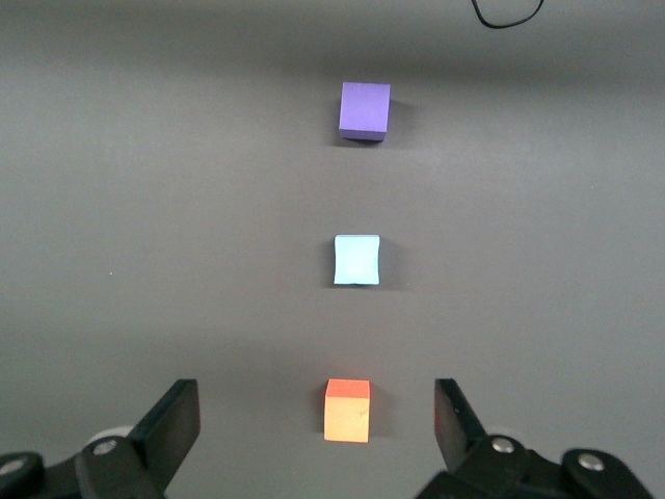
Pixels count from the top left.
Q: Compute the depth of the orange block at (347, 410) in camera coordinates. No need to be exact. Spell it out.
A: Fifty-five centimetres
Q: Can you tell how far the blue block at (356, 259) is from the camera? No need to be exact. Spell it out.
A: Fifty-seven centimetres
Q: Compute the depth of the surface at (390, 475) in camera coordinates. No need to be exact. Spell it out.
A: Sixty-two centimetres
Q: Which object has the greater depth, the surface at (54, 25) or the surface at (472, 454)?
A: The surface at (54, 25)
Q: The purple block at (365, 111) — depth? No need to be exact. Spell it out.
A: Fifty-three centimetres
